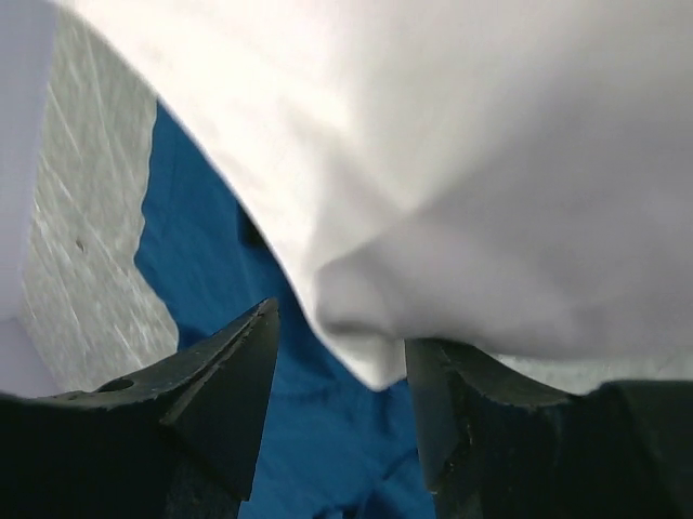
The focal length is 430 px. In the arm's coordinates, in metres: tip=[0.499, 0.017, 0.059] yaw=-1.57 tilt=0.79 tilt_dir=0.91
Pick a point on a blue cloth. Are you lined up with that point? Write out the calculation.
Blue cloth: at (338, 453)
Spot straight below the gripper: (340, 310)
Offset right in the picture ≈ -0.037 m
Offset up in the picture ≈ -0.132 m
Picture right, in the arm's axes = (cos(yaw), sin(yaw)) = (cos(-1.57), sin(-1.57)) = (0.001, -1.000)
Picture up, in the arm's axes = (-sin(yaw), cos(yaw)) = (1.000, 0.001)
Move = offset right × picture right + offset up × picture up = -0.037 × (0.001, -1.000) + (-0.132) × (1.000, 0.001) = (-0.132, 0.037) m
Goal = tip + move = (0.499, 0.017) + (-0.132, 0.037) = (0.367, 0.054) m
Length of the move = √((-0.132)² + 0.037²) = 0.137 m
Lined up (within 0.02 m)? 0.137 ≥ 0.02, so no
